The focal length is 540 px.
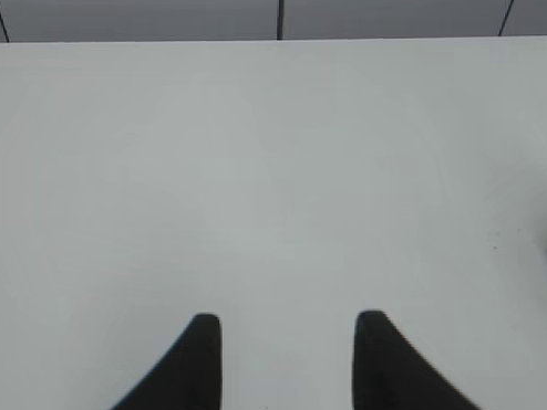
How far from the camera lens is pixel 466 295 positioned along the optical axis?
358 mm

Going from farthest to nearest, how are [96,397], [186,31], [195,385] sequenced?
[186,31] → [96,397] → [195,385]

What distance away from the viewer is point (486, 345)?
1.090 ft

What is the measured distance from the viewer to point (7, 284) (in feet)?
1.189

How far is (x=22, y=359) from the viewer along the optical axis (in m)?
0.324

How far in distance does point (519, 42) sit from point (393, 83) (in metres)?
0.169

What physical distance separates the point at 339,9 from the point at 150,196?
14.62 inches

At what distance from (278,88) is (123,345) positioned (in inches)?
11.55

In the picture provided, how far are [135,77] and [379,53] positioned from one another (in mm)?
253

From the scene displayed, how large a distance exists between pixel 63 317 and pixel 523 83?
462 millimetres

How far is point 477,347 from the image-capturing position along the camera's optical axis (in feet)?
1.088

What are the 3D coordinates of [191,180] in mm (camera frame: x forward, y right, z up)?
(433, -66, 19)

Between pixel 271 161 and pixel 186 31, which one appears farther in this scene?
pixel 186 31

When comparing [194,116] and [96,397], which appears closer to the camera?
[96,397]

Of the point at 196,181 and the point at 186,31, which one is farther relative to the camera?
the point at 186,31

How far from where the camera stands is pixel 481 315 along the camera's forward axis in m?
0.348

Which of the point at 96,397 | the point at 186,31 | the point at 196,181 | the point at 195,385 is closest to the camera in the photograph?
the point at 195,385

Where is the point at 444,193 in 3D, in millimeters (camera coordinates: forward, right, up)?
(425, 134, 9)

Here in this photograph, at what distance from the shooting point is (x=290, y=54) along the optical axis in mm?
571

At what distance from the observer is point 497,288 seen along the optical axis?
0.362m

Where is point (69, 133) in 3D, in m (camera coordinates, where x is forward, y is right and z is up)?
(0.474, -0.177, 0.063)

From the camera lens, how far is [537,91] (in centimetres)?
52.4

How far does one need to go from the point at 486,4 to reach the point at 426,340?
499mm
